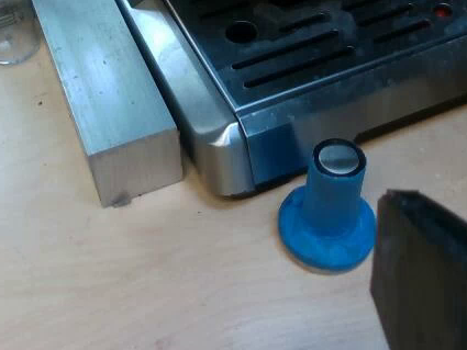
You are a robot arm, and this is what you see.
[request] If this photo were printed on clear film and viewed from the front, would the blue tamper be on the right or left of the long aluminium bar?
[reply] Right
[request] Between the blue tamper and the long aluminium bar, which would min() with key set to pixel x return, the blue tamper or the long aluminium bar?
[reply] The long aluminium bar
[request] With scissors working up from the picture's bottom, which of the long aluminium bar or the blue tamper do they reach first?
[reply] The blue tamper
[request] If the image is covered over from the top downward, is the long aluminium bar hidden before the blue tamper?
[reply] Yes
